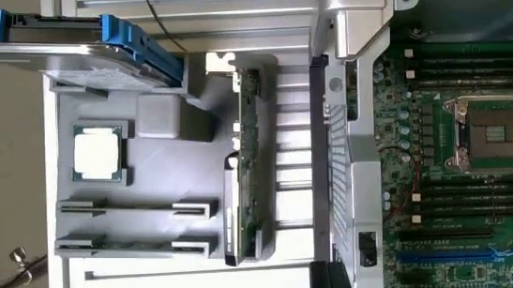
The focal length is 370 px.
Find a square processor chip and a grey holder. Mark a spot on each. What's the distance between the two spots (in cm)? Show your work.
Square processor chip: pixel (98, 154), depth ≈ 35.5 cm
Grey holder: pixel (151, 217), depth ≈ 36.6 cm
Difference across the image ≈ 7.9 cm
Depth difference = 36.6 - 35.5 = 1.1 cm
Distance = sqrt(difference across the image^2 + depth difference^2) = sqrt(7.9^2 + 1.1^2) = 8.0 cm
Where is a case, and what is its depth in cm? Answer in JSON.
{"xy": [341, 10], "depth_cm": 21.5}
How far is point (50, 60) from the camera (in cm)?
24.5
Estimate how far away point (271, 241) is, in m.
0.37
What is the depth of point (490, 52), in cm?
36.4
